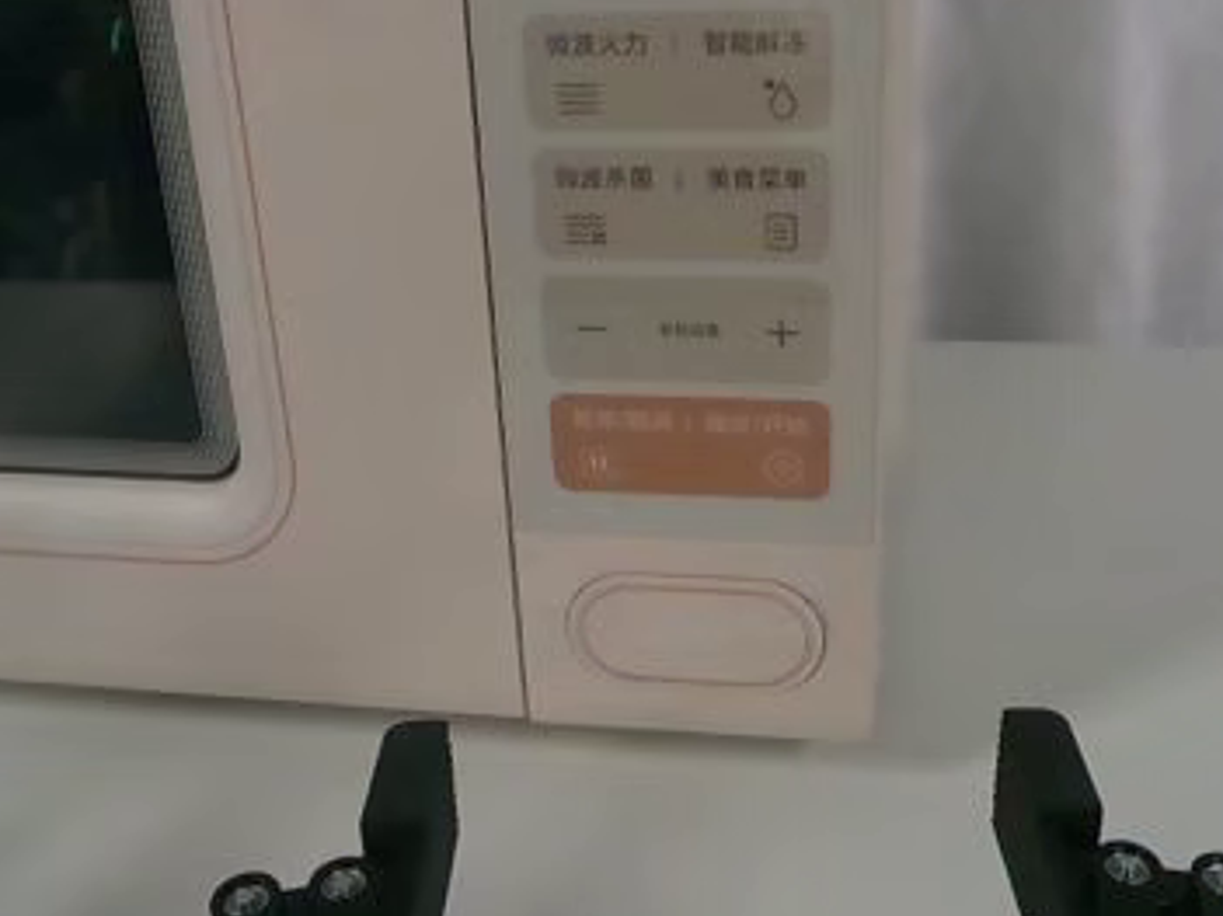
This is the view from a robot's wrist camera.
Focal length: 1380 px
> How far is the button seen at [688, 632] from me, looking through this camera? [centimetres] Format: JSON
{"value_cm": 30.9}
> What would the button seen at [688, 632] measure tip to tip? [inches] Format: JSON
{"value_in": 2.3}
